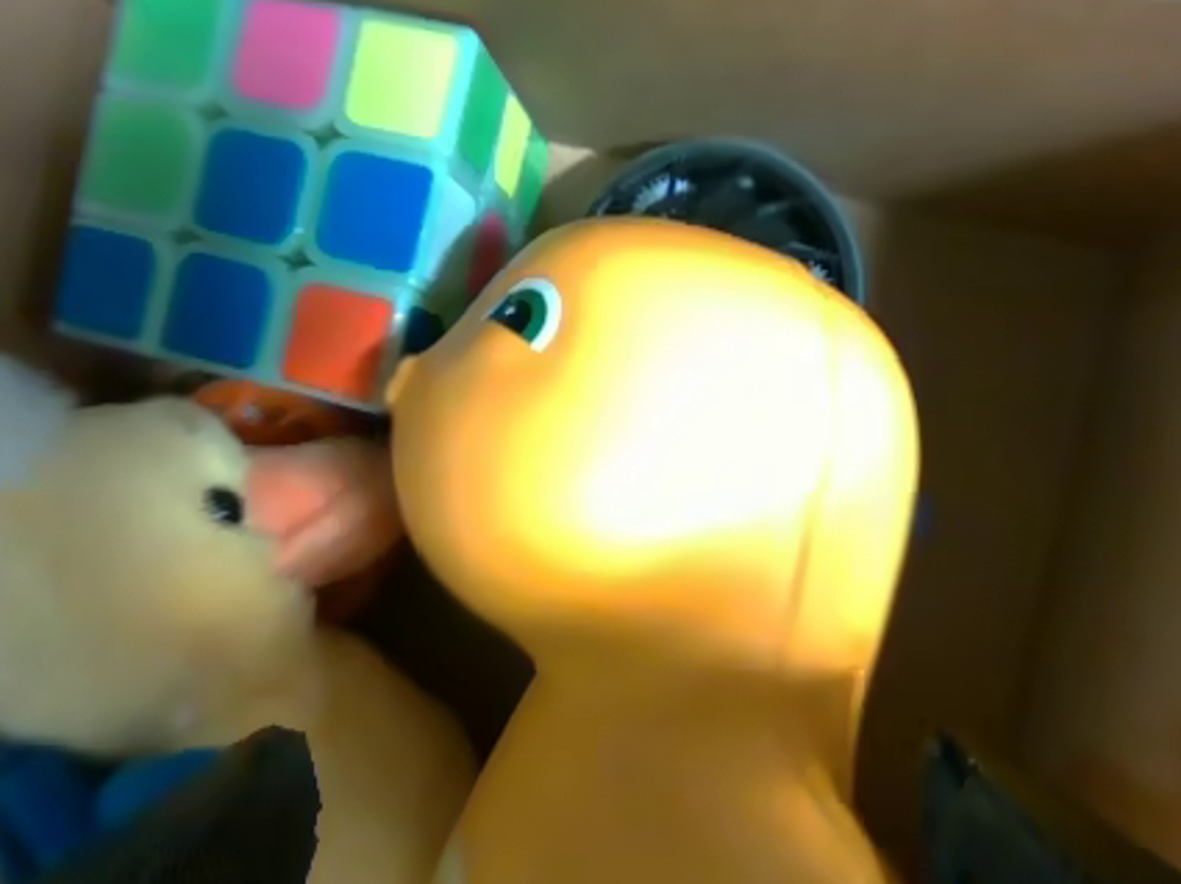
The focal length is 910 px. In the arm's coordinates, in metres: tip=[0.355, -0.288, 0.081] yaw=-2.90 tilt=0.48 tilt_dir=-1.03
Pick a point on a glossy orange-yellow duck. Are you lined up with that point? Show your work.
Glossy orange-yellow duck: pixel (679, 515)
Going straight down, the gripper lands at: (603, 759)
Offset right in the picture ≈ 0.008 m
Offset up in the picture ≈ 0.027 m
Picture right, in the arm's axes = (cos(yaw), sin(yaw)) = (cos(-2.90), sin(-2.90)) = (-0.971, -0.239)
Picture up, in the arm's axes = (-sin(yaw), cos(yaw)) = (0.239, -0.971)
Move = offset right × picture right + offset up × picture up = 0.008 × (-0.971, -0.239) + 0.027 × (0.239, -0.971) = (-0.001, -0.028) m
New position = tip + move = (0.355, -0.288) + (-0.001, -0.028) = (0.354, -0.316) m
Distance to move = √((-0.001)² + (-0.028)²) = 0.028 m
Lined up (within 0.02 m)? 0.028 ≥ 0.02, so no
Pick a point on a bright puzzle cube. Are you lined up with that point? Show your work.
Bright puzzle cube: pixel (290, 195)
Going straight down, the gripper lands at: (603, 759)
Offset right in the picture ≈ -0.049 m
Offset up in the picture ≈ 0.071 m
Picture right, in the arm's axes = (cos(yaw), sin(yaw)) = (cos(-2.90), sin(-2.90)) = (-0.971, -0.239)
Picture up, in the arm's axes = (-sin(yaw), cos(yaw)) = (0.239, -0.971)
Move = offset right × picture right + offset up × picture up = -0.049 × (-0.971, -0.239) + 0.071 × (0.239, -0.971) = (0.065, -0.057) m
New position = tip + move = (0.355, -0.288) + (0.065, -0.057) = (0.420, -0.345) m
Distance to move = √(0.065² + (-0.057)²) = 0.086 m
Lined up (within 0.02 m)? 0.086 ≥ 0.02, so no
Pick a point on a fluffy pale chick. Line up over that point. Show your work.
Fluffy pale chick: pixel (84, 571)
Going straight down, the gripper lands at: (603, 759)
Offset right in the picture ≈ -0.071 m
Offset up in the picture ≈ 0.017 m
Picture right, in the arm's axes = (cos(yaw), sin(yaw)) = (cos(-2.90), sin(-2.90)) = (-0.971, -0.239)
Picture up, in the arm's axes = (-sin(yaw), cos(yaw)) = (0.239, -0.971)
Move = offset right × picture right + offset up × picture up = -0.071 × (-0.971, -0.239) + 0.017 × (0.239, -0.971) = (0.073, 0.000) m
New position = tip + move = (0.355, -0.288) + (0.073, 0.000) = (0.428, -0.288) m
Distance to move = √(0.073² + 0.000²) = 0.073 m
Lined up before moving (within 0.02 m)? 0.073 ≥ 0.02, so no
